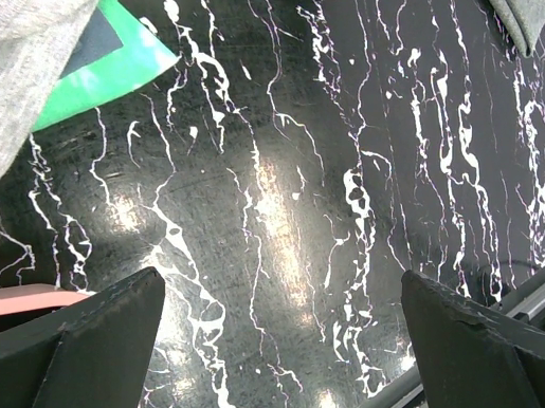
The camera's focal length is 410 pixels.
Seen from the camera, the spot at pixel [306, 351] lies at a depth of 32 cm.
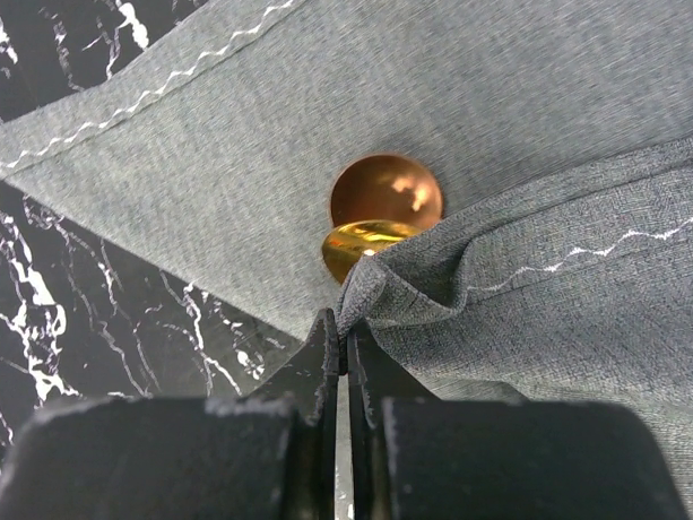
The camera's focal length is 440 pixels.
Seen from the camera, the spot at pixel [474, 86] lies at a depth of 19 cm.
